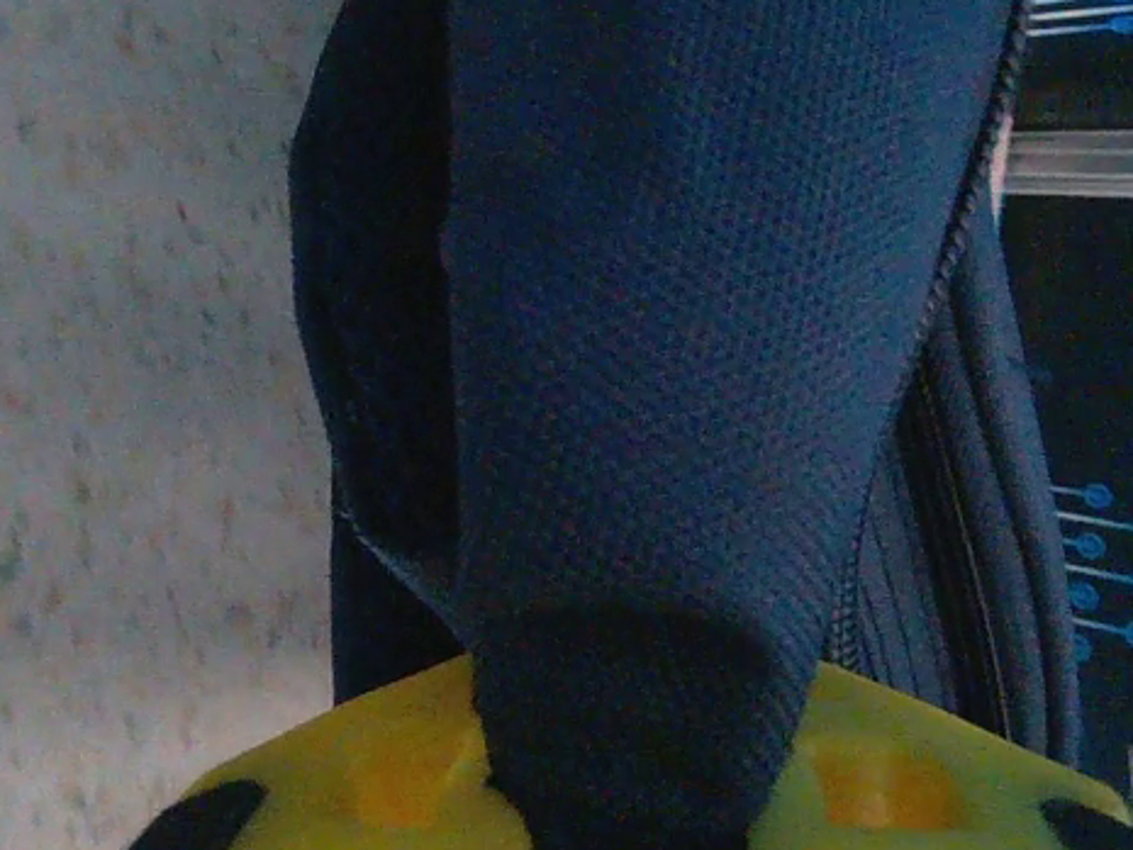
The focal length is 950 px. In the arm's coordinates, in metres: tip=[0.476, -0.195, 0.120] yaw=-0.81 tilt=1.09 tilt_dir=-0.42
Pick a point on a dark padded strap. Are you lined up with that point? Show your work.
Dark padded strap: at (685, 244)
Where the gripper would land if it went straight down: (61, 518)
Offset right in the picture ≈ -0.019 m (measured parallel to the ground, though from here the point appears right of the landing spot)
Offset up in the picture ≈ 0.044 m
Picture right, in the arm's axes = (cos(yaw), sin(yaw)) = (cos(-0.81), sin(-0.81)) = (0.689, -0.724)
Picture up, in the arm's axes = (-sin(yaw), cos(yaw)) = (0.724, 0.689)
Move = offset right × picture right + offset up × picture up = -0.019 × (0.689, -0.724) + 0.044 × (0.724, 0.689) = (0.019, 0.044) m
Target = tip + move = (0.476, -0.195) + (0.019, 0.044) = (0.495, -0.151) m
Length of the move = √(0.019² + 0.044²) = 0.048 m
Lined up (within 0.02 m)? 0.048 ≥ 0.02, so no
